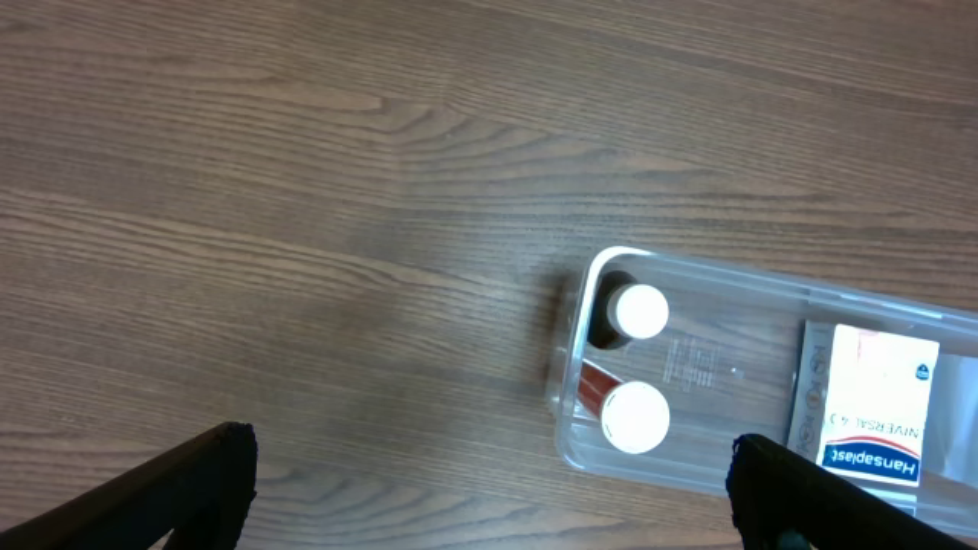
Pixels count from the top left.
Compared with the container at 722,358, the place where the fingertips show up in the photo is lower.
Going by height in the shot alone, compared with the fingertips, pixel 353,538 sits lower.
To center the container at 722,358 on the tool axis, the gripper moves 18 centimetres right and 16 centimetres down.
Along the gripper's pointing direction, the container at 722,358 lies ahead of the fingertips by 25 centimetres.
